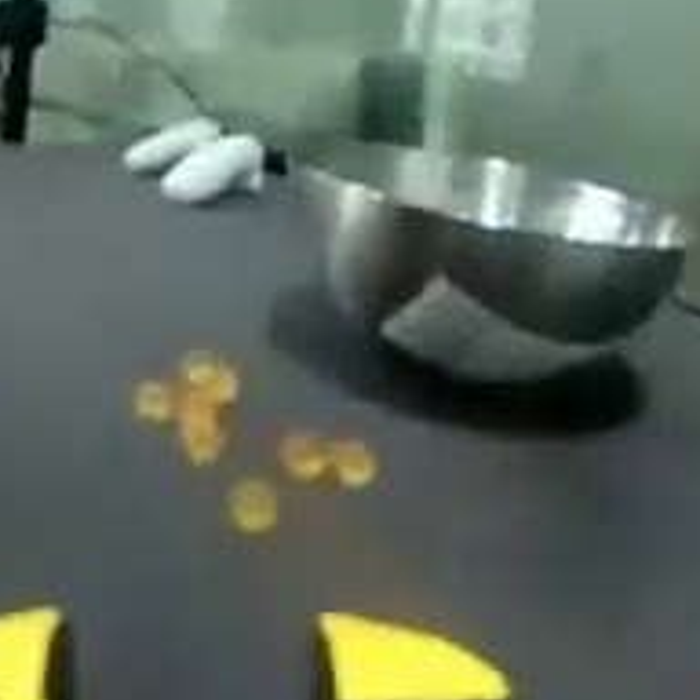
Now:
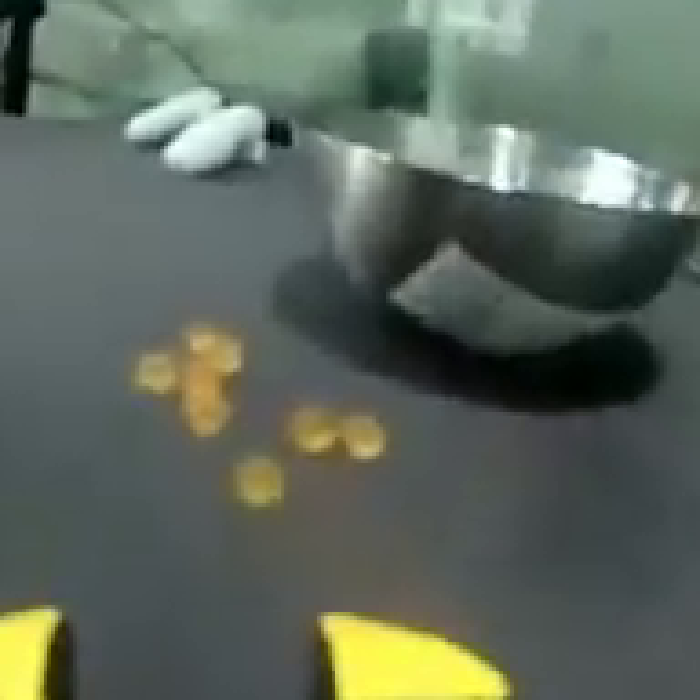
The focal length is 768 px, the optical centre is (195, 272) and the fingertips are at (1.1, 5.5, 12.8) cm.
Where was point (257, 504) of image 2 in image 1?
[251, 529]
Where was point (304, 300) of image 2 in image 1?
[296, 326]
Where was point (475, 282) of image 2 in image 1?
[462, 314]
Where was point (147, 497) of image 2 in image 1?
[144, 521]
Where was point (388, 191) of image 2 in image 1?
[379, 225]
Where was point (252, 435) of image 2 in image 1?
[247, 461]
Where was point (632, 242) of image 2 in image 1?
[617, 276]
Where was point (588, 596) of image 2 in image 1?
[572, 613]
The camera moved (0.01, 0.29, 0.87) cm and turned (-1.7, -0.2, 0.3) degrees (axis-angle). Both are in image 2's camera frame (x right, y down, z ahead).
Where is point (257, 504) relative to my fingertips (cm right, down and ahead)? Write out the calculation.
Match in image 1: (251, 529)
Lens distortion: small
Corrected for the turn = (251, 529) rotated by (1.7, 0.2, -0.3) degrees = (254, 504)
Disparity in x = 254 − 257 = -3 px, too small to triangulate
Estimated depth ≈ 21.8 cm
Right of the camera ≈ 1.8 cm
Down from the camera ≈ 6.9 cm
Offset = (right, down, depth) − fingertips = (1.8, 6.9, 21.8) − (1.1, 5.5, 12.8) = (0.7, 1.4, 9.0) cm
Would the fingertips close on that exact spot? no
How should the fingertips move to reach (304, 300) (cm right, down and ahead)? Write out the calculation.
Match in image 1: (296, 326)
Lens distortion: small
Corrected for the turn = (296, 326) rotated by (1.7, 0.2, -0.3) degrees = (299, 303)
Disparity in x = 299 − 304 = -5 px, too small to triangulate
Estimated depth ≈ 38.4 cm
Right of the camera = (x − centre x) × depth / focal length = (304 − 195) × 38.4 / 768 = 5.4 cm
Down from the camera = (y − centre y) × depth / focal length = (300 − 272) × 38.4 / 768 = 1.4 cm
Offset = (right, down, depth) − fingertips = (5.4, 1.4, 38.4) − (1.1, 5.5, 12.8) = (4.3, -4.1, 25.6) cm
Would the fingertips close on that exact spot? no
